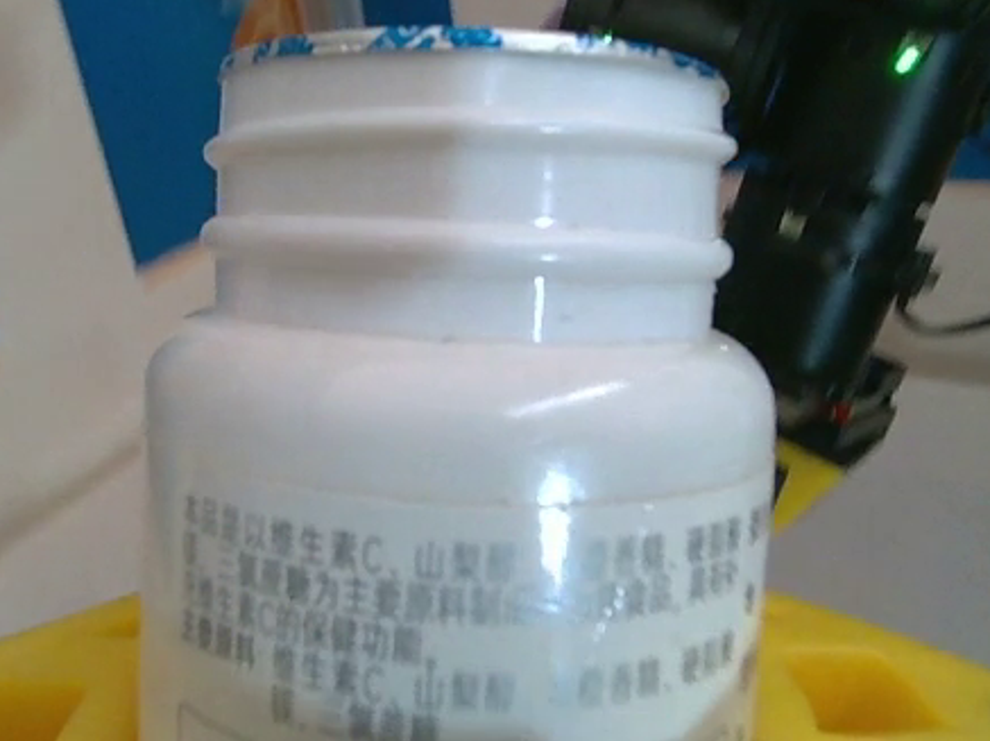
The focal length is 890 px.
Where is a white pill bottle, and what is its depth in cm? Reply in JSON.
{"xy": [465, 440], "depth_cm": 4.7}
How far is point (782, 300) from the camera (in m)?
0.27
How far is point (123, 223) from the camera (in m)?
0.69
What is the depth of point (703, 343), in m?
0.06
